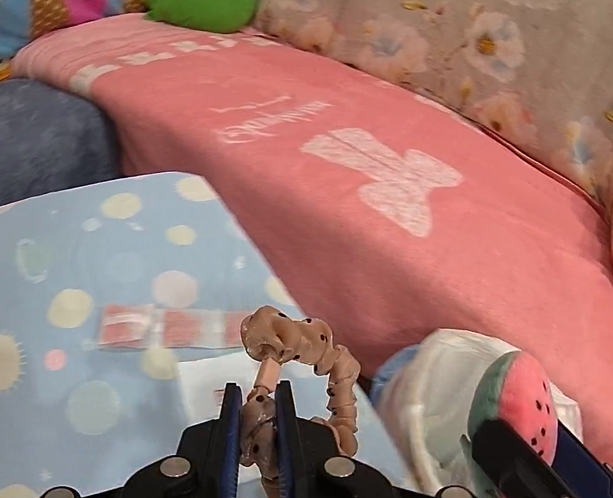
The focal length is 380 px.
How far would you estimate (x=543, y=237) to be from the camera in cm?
59.7

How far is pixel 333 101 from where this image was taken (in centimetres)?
74.7

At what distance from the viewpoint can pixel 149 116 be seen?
56.7 cm

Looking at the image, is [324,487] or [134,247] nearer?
[324,487]

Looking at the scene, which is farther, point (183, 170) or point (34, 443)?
point (183, 170)

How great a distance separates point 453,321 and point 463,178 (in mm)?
324

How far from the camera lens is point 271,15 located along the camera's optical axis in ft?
3.453

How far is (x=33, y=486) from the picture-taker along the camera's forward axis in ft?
0.601

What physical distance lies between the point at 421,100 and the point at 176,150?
69.1cm

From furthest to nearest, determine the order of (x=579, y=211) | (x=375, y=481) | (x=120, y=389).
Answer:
(x=579, y=211) → (x=120, y=389) → (x=375, y=481)

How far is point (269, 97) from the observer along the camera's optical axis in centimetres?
67.9

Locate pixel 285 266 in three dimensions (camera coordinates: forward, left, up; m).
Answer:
(0.539, 0.030, -0.025)

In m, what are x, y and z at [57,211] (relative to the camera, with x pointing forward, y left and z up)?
(0.389, 0.295, 0.053)

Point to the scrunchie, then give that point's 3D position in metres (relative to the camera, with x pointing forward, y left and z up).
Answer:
(294, 345), at (0.133, 0.004, -0.034)

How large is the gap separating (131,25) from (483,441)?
3.878 ft

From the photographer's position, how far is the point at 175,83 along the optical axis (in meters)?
0.634

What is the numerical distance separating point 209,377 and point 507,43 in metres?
0.975

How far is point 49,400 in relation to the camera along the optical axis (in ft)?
0.774
